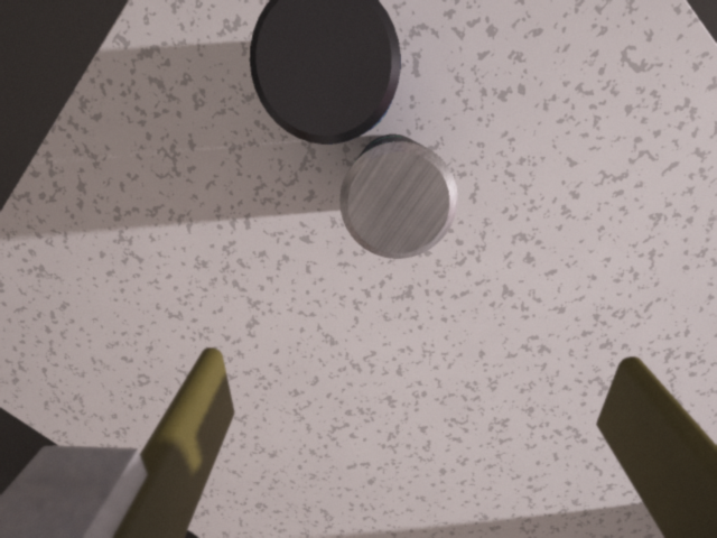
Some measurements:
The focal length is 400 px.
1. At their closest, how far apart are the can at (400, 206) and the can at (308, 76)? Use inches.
0.3
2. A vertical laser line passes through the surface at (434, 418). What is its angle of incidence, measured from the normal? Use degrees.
0
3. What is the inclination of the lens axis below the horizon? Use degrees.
70
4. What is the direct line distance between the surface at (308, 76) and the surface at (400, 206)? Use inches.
2.7
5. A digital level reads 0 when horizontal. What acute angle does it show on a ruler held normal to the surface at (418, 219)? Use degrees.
90
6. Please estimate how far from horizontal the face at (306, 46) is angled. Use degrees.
0
